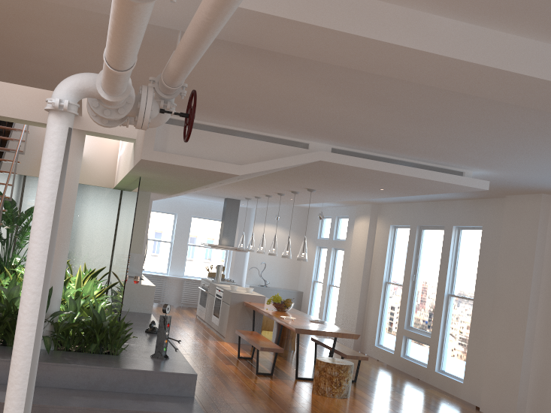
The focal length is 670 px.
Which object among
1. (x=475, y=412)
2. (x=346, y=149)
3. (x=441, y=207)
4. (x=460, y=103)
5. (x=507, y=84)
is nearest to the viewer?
(x=507, y=84)

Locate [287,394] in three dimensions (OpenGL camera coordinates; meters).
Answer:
(0.14, -2.18, -7.68)

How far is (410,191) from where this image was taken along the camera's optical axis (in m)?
7.78

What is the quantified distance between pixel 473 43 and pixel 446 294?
7.08 meters

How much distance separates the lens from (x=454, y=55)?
3.03 m

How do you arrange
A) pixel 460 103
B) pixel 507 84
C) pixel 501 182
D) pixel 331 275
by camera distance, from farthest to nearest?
1. pixel 331 275
2. pixel 501 182
3. pixel 460 103
4. pixel 507 84

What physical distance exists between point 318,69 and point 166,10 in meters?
1.15

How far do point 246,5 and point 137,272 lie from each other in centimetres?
1065

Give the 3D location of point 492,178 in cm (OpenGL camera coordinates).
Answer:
(230, 30, -707)

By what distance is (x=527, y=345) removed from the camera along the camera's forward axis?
7.64 meters

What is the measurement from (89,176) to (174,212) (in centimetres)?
495

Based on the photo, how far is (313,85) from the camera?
4183 millimetres

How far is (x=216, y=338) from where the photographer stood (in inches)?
446

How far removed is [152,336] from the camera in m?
8.27

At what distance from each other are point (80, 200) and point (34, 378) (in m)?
8.38

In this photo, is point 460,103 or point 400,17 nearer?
point 400,17

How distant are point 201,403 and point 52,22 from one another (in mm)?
4351

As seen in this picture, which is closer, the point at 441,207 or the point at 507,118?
the point at 507,118

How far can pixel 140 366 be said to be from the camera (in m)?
6.35

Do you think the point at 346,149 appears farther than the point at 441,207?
No

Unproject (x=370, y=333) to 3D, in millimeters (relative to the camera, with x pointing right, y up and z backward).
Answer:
(1683, -2265, -11808)

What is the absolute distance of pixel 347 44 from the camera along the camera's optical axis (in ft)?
9.98

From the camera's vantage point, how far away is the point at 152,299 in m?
10.5
